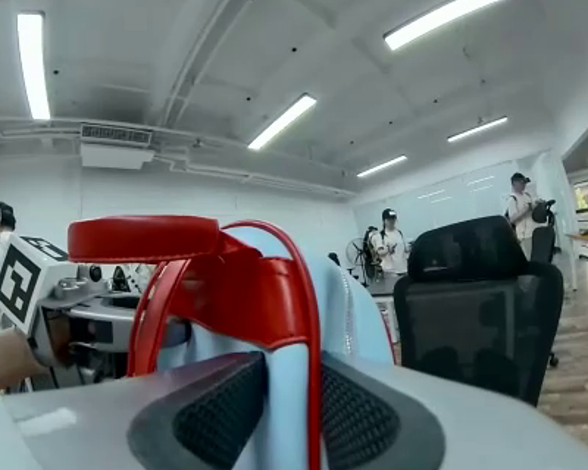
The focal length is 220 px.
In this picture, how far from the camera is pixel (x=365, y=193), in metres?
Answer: ~6.090 m.
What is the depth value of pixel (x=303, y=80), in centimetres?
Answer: ~286.5 cm.
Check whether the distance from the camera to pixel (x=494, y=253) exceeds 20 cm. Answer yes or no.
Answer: Yes.
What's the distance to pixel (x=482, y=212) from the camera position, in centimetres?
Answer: ~404.8 cm.
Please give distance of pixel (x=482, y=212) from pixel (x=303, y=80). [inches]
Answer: ~177.7 in.
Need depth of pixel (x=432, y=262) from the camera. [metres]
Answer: ~0.619 m.
